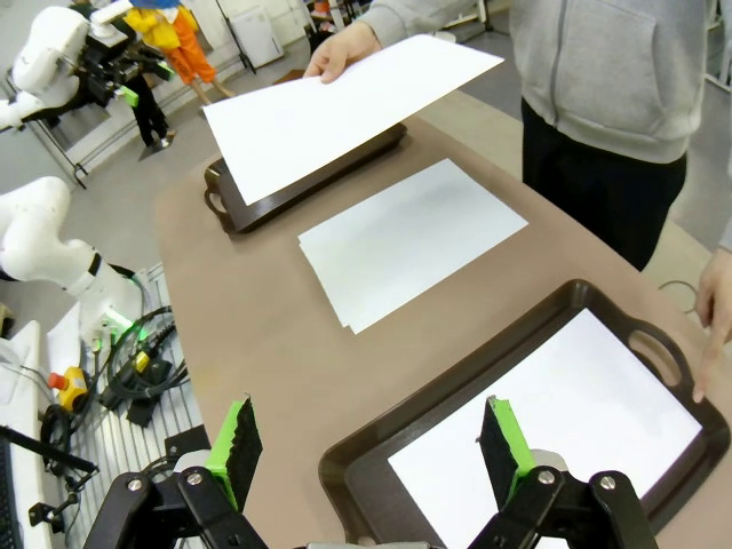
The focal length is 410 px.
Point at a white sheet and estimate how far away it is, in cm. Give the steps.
Location: (387, 248)
Endpoints: (323, 287), (486, 189)
Span in the image = √((486 - 323)² + (287 - 189)²) = 190 px
Real span ≈ 29.8 cm
Depth = focal length · real span / span in the image = 410 · 29.8 / 190 = 64.3 cm
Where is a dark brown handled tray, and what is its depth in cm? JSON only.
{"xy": [374, 508], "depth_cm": 39.7}
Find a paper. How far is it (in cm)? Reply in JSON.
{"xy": [280, 132], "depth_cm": 43.0}
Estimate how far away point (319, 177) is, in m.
0.752
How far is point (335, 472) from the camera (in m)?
0.422
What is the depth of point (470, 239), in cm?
57.8
